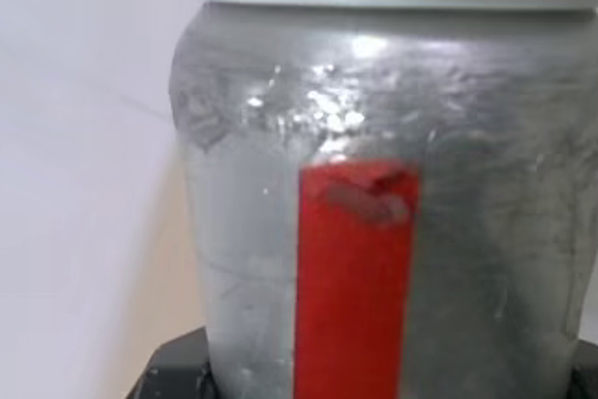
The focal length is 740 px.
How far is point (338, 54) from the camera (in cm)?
5.9
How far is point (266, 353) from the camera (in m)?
0.07
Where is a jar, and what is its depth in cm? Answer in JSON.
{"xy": [396, 360], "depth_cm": 6.3}
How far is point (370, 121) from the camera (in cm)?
5.8
